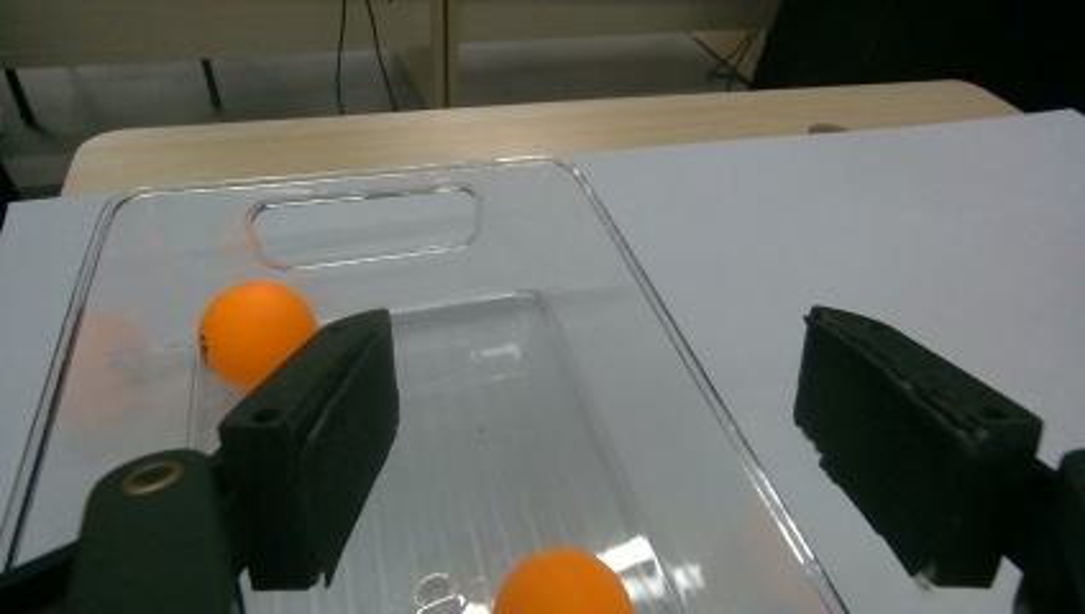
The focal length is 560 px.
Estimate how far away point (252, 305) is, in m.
0.195
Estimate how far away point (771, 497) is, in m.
0.134
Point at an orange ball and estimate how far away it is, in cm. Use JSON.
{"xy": [257, 323], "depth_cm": 19.5}
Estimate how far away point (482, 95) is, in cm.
174.7
